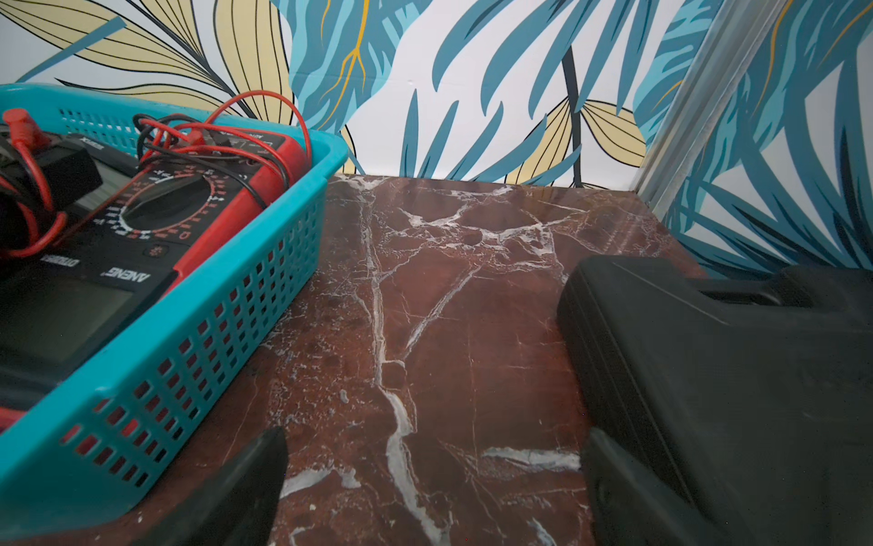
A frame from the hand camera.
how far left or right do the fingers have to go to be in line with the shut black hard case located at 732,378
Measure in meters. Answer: It comes to 0.154 meters to the right.
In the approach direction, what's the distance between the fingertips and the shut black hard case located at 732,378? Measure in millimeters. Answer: Approx. 55 millimeters.
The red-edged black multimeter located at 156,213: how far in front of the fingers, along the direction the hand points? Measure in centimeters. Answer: The red-edged black multimeter located at 156,213: 10.0 centimeters.
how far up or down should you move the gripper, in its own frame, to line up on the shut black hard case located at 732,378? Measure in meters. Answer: Shift 0.028 meters down.
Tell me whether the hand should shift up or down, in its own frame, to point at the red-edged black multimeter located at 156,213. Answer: Move the gripper up.
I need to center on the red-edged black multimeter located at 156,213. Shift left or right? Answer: Easy: left.
